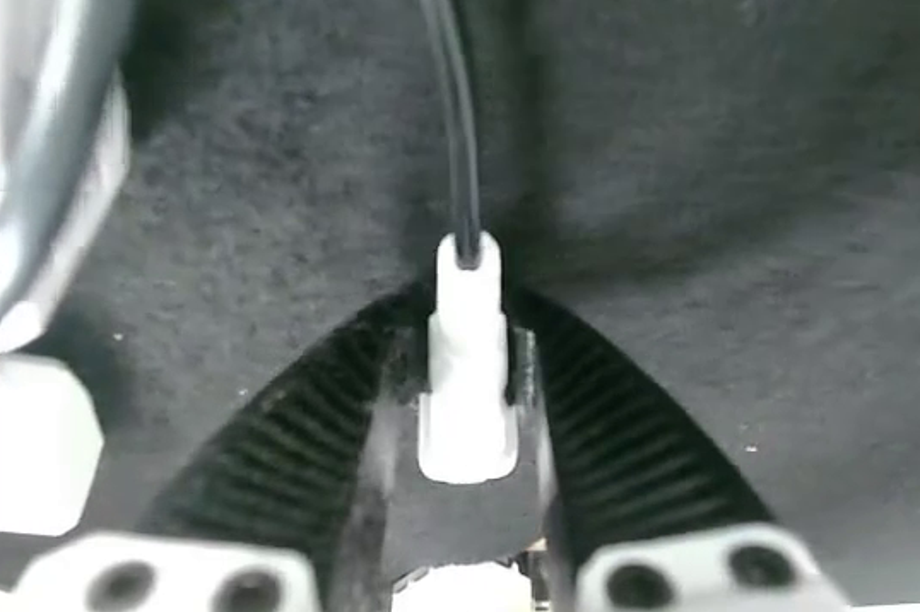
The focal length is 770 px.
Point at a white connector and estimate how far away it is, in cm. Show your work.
Position in the image: (465, 416)
Opposite edges: (430, 358), (507, 358)
Span in the image = 507 - 430 = 77 px
Physical span ≈ 1.2 cm
Distance from the camera = focal length × physical span / span in the image = 770 × 1.2 / 77 = 12.0 cm
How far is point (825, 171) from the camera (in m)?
0.10
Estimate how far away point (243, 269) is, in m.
0.12
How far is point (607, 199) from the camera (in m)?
0.10
